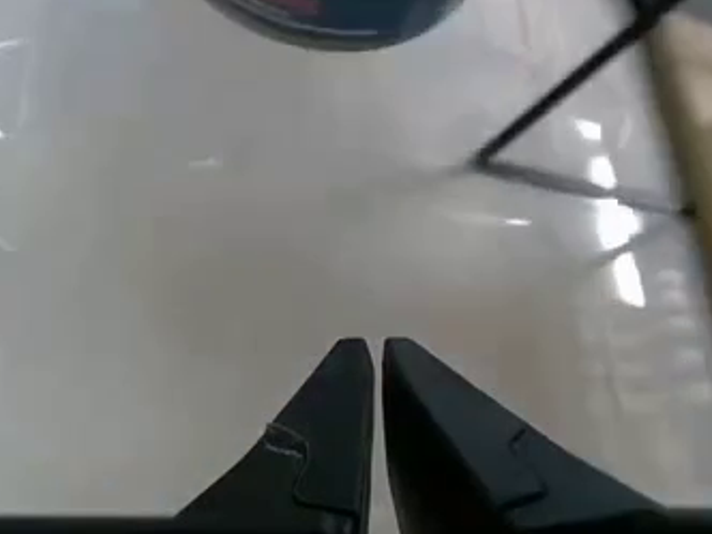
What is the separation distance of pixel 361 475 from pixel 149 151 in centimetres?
30.4

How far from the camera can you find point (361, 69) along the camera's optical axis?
430 mm

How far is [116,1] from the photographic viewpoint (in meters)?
0.37

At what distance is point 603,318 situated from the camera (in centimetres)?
44.5

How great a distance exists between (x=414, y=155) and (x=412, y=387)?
0.35 metres

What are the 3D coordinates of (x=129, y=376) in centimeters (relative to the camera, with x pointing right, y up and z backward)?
(-9.8, -4.7, -29.5)

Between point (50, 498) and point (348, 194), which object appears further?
point (348, 194)

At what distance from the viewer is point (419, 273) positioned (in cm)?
39.0

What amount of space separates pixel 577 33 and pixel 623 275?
212 millimetres

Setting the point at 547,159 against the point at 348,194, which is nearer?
the point at 348,194

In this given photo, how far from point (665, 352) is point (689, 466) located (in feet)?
0.24

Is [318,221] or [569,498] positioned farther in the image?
[318,221]

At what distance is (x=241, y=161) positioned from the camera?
1.192ft

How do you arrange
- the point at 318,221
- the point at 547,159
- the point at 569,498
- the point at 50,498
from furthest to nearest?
the point at 547,159 → the point at 318,221 → the point at 50,498 → the point at 569,498

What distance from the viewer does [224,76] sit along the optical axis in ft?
1.25

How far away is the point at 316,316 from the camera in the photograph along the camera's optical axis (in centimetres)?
34.9

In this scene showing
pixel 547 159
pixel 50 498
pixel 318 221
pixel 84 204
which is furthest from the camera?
pixel 547 159

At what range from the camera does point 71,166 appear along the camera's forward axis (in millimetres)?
319

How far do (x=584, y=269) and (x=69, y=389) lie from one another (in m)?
0.32

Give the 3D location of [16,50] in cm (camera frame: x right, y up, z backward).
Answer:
(-16.5, 10.5, -32.8)

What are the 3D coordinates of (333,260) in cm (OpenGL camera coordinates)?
(-1.2, 0.4, -36.6)

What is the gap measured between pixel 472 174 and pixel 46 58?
0.25 metres

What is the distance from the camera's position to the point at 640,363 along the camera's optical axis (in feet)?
1.46
